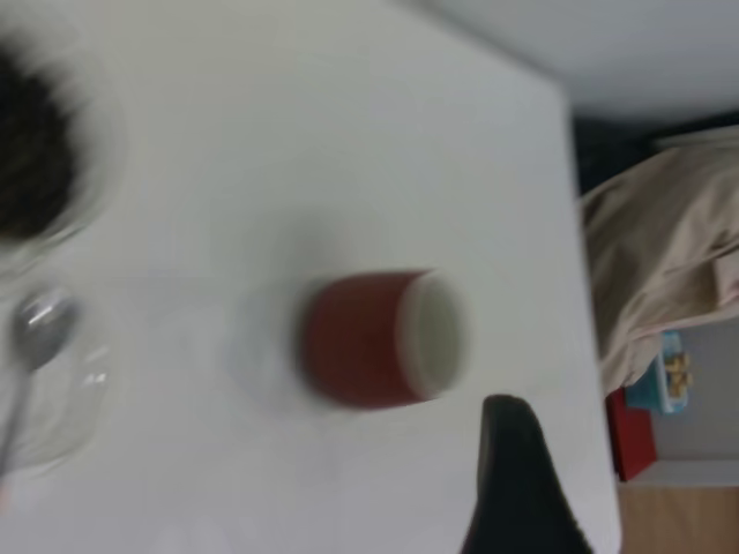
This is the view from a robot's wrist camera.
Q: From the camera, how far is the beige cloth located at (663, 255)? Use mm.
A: 1141 mm
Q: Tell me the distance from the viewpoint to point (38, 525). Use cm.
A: 33.3 cm
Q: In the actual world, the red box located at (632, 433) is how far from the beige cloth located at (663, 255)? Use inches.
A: 23.0 in
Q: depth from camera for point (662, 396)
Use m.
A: 1.463 m
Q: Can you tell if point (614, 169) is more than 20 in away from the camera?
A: yes
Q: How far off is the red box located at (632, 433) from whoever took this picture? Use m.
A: 1.577 m
